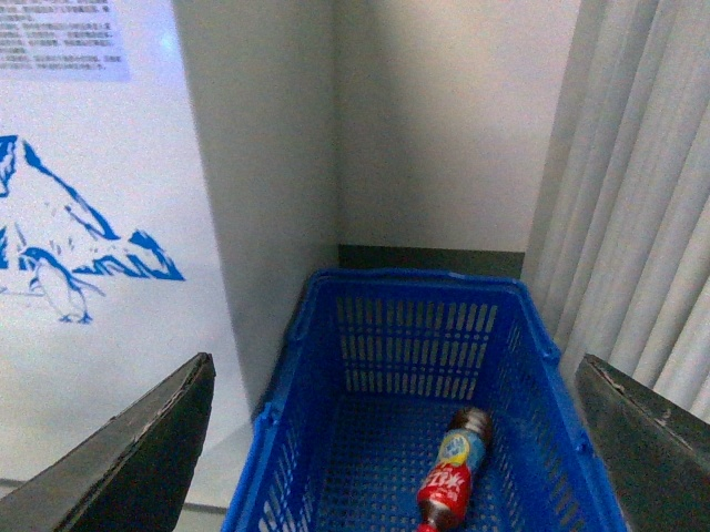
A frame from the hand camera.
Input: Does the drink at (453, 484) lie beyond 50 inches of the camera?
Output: No.
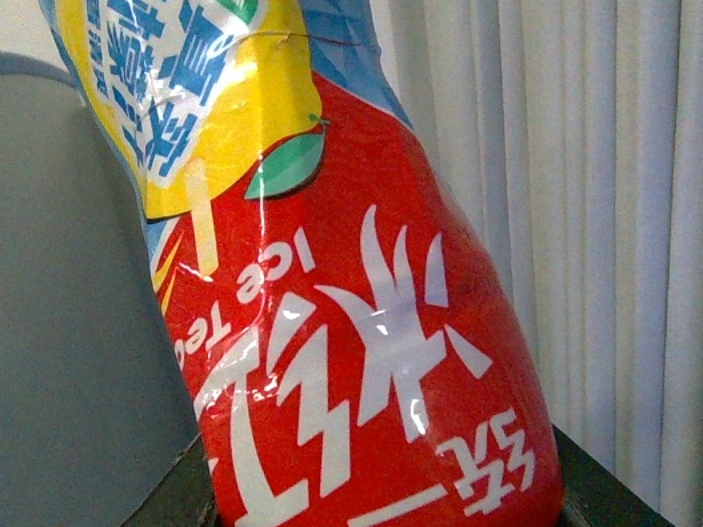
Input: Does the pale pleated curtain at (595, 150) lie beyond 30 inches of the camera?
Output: No.
